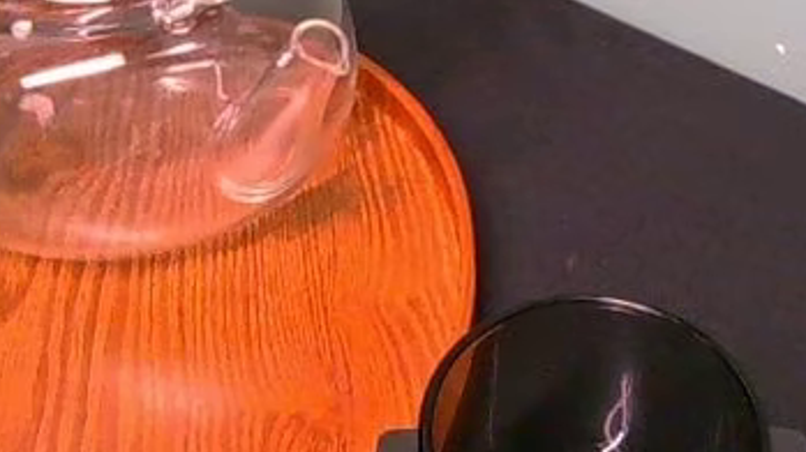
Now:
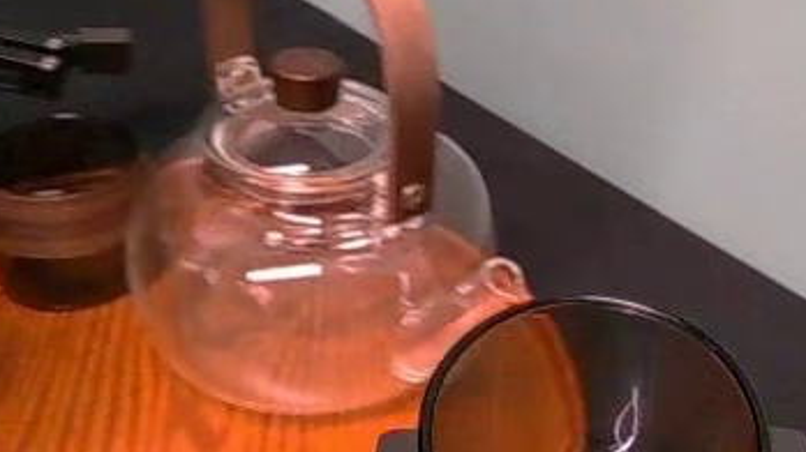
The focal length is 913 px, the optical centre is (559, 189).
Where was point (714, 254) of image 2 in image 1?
[644, 44]
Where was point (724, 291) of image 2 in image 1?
[655, 82]
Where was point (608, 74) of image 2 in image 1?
out of view
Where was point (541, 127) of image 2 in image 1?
out of view
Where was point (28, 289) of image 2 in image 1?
out of view
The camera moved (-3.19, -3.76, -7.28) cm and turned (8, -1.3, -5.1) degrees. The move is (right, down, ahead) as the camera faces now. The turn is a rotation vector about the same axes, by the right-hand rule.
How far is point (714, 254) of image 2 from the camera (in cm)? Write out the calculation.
Same point in image 1: (644, 44)
Lens distortion: small
Corrected for the turn = (644, 44) rotated by (-8, 1.3, 5.1) degrees = (671, 181)
Shift in y = 181 − 254 = -73 px
Pixels from centre = 181 − 189 = -8 px
Depth = (focal length × move down − pixels from centre × move ahead) / shift = (913 × (-3.76) − (-8) × (-7.28)) / (-73) = (-3432.88 − 58.24) / (-73) = -3491.12 / (-73) = 47.8 cm
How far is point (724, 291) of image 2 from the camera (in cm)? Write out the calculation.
Same point in image 1: (655, 82)
Lens distortion: small
Corrected for the turn = (655, 82) rotated by (-8, 1.3, 5.1) degrees = (679, 220)
Shift in y = 220 − 291 = -71 px
Pixels from centre = 220 − 189 = 31 px
Depth = (focal length × move down − pixels from centre × move ahead) / shift = (913 × (-3.76) − 31 × (-7.28)) / (-71) = (-3432.88 − (-225.68)) / (-71) = -3207.2 / (-71) = 45.2 cm
